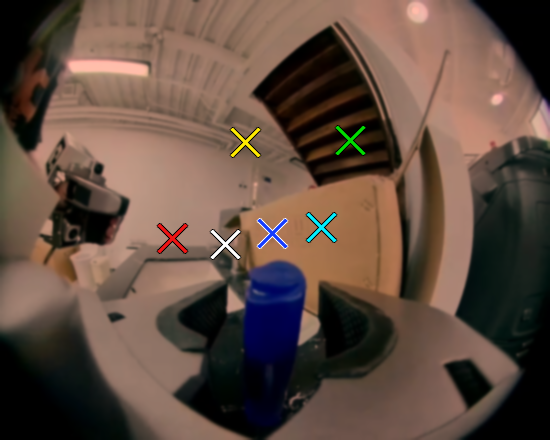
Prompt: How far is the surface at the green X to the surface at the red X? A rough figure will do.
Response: 130 inches

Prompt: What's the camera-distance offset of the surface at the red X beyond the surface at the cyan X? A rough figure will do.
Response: 72 inches

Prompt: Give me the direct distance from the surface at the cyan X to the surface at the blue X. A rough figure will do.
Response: 6 inches

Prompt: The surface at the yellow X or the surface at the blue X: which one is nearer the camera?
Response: The surface at the blue X

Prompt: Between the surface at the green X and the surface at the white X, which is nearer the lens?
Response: The surface at the white X

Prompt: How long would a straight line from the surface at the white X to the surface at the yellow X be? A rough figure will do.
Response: 107 inches

